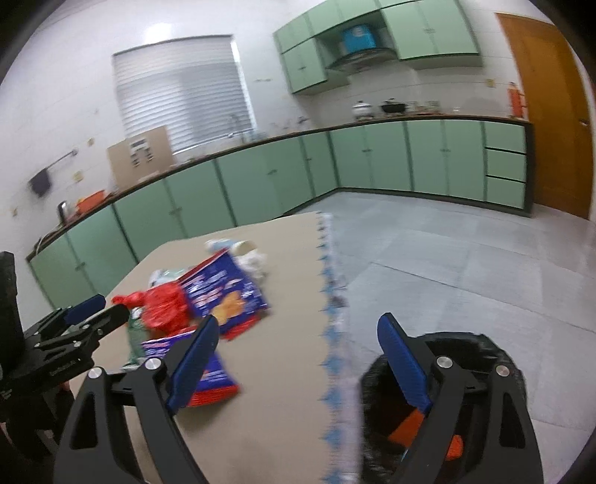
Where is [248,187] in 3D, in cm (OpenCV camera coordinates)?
(-43.7, -58.5, 191.8)

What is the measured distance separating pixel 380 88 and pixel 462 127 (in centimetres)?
125.5

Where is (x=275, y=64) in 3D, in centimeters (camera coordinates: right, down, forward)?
(-31.0, -250.8, 224.4)

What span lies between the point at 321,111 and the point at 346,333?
3.407m

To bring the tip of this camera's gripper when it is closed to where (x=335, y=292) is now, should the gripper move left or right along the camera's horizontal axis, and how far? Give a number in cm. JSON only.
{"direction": "right", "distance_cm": 4.5}

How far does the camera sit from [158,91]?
1528mm

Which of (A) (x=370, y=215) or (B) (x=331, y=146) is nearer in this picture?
(A) (x=370, y=215)

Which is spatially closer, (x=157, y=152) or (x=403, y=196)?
(x=157, y=152)

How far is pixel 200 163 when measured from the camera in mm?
1587

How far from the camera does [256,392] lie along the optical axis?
0.604 feet

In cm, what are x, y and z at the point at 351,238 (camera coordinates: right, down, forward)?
(36.2, -10.6, 155.0)

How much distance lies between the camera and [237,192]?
6.101ft

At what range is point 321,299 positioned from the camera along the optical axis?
0.919ft

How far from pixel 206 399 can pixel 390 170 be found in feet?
7.724

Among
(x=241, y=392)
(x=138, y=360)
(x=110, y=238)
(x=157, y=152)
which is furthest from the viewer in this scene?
(x=157, y=152)

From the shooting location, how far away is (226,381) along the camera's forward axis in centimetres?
18.3

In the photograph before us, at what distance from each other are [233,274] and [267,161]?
6.189ft

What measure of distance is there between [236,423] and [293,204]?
7.286ft

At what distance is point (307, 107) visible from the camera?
275.3 centimetres

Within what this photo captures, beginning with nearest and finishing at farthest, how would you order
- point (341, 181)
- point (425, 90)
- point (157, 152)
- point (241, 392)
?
point (241, 392) < point (157, 152) < point (425, 90) < point (341, 181)

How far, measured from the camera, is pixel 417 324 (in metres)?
0.789

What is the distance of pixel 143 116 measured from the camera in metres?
1.533

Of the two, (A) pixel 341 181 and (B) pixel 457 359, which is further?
(A) pixel 341 181

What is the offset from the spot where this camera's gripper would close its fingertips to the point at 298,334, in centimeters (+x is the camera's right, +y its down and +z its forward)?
(-0.1, 5.1, 10.9)

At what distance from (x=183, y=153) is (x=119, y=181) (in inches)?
30.43

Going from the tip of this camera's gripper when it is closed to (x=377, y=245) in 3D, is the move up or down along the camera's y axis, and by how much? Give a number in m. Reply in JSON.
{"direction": "up", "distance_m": 0.086}

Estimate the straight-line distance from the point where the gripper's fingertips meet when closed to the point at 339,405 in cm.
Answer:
9.7
